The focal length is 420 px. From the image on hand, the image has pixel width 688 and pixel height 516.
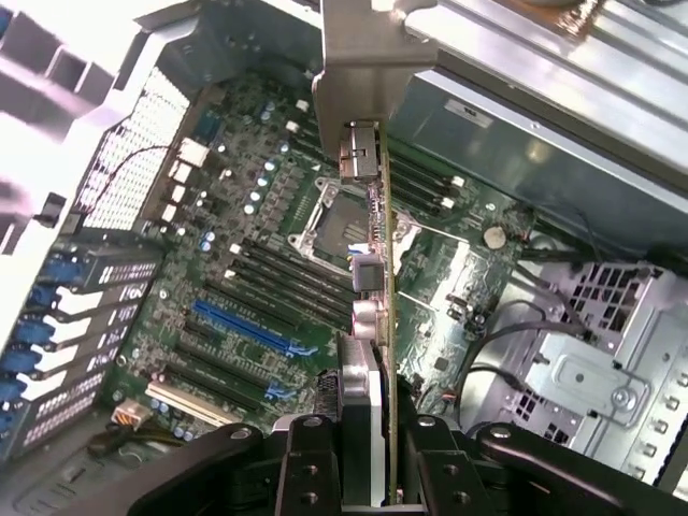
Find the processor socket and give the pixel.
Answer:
[343, 215]

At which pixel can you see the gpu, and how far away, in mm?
(373, 321), 136 mm

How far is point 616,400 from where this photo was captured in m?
0.302

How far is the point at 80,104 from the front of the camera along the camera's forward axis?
1.248 ft

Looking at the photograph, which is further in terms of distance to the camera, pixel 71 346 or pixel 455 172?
pixel 455 172

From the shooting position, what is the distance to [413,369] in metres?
0.379

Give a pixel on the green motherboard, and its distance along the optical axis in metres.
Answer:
(269, 183), 0.369 metres

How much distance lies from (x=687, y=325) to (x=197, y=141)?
0.404 metres

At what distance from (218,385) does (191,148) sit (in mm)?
203

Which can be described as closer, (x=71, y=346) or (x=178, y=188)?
(x=71, y=346)

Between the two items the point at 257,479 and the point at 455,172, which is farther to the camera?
the point at 455,172

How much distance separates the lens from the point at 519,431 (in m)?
0.102

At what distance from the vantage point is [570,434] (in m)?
0.310

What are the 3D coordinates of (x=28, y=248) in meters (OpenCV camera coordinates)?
(-0.167, -0.007, 0.221)

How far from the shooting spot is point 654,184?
232mm

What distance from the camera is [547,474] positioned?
3.45 inches

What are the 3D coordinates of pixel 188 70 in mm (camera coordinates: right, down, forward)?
(-106, -133, 289)

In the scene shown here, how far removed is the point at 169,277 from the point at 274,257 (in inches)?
3.76

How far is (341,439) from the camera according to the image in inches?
4.36

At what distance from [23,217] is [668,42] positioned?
60.9 centimetres
